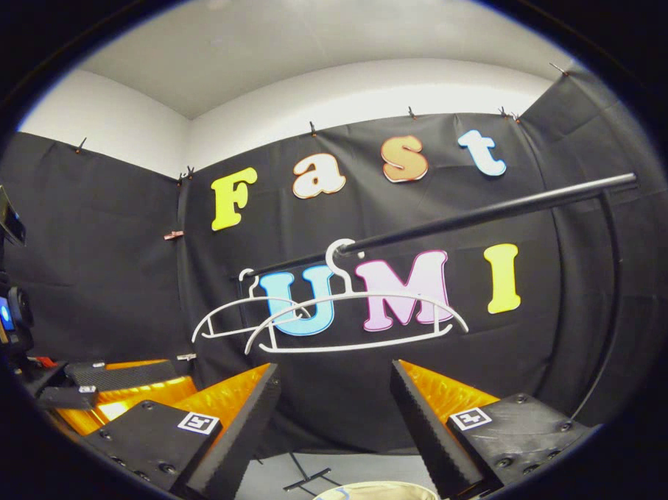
Query: Let me know the depth of the spot at pixel 412,347. [mm]
Result: Roughly 767 mm.
Query: quick q: the spot at pixel 497,285 under 2000 mm from the cam?
Result: Yes.
Query: Does the spot at pixel 183,229 fall at a range of less than 2000 mm from the camera?
Result: Yes.
